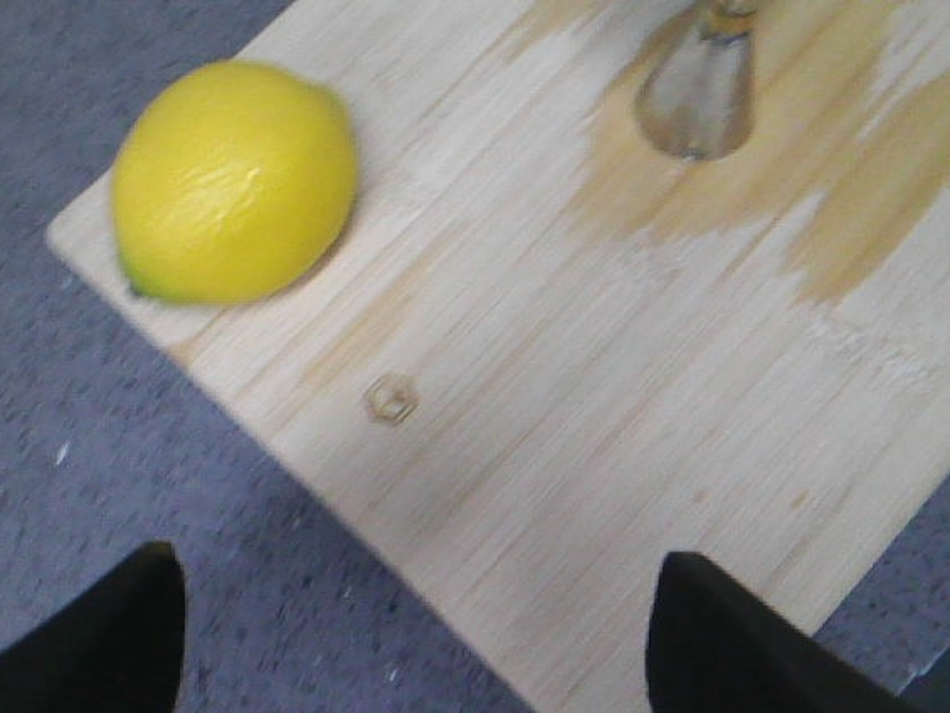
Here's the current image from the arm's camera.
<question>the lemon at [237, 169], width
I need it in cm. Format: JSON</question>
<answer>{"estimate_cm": 7.0}</answer>
